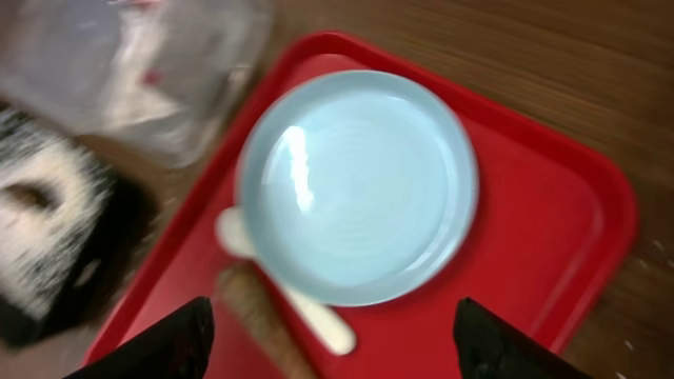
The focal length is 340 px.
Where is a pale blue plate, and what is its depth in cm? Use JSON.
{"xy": [358, 184], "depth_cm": 28.1}
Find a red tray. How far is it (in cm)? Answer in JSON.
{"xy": [548, 211], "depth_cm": 24.6}
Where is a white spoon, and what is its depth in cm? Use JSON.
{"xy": [237, 234], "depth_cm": 29.7}
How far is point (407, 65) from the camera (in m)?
0.279
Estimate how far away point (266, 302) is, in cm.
26.8
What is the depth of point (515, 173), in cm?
25.6
